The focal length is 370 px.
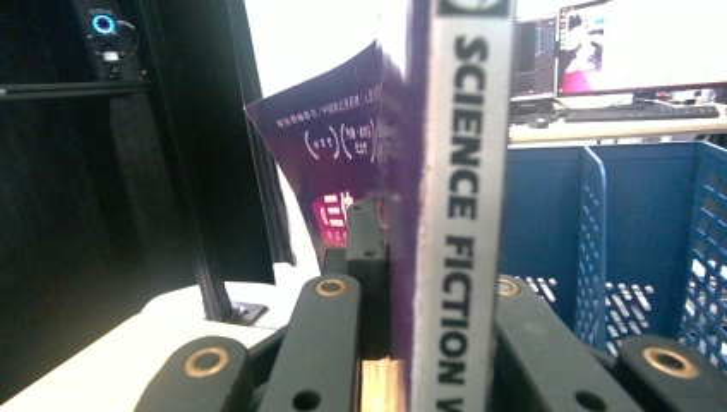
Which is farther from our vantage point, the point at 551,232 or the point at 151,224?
the point at 151,224

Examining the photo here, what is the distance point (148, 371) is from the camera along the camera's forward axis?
0.521m

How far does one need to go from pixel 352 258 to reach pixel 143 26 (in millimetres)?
1592

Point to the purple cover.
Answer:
[338, 146]

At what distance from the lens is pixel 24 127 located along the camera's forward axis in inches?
42.91

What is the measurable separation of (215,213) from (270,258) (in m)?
0.298

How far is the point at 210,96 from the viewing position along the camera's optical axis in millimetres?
1427

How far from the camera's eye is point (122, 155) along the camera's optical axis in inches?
54.79

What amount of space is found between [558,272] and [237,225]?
140.8cm

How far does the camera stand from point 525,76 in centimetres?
164.1

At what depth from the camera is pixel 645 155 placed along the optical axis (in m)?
0.312

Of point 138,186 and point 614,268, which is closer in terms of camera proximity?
point 614,268

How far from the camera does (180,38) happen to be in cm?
138.2

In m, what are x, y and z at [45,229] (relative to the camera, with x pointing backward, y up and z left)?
(-1.147, -0.074, 0.984)

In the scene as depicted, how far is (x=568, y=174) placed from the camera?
1.110 ft

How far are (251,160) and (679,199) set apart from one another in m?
1.377

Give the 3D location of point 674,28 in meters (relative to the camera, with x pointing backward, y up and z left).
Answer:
(-1.352, 0.646, -1.138)

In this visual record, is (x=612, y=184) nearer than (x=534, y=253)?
Yes
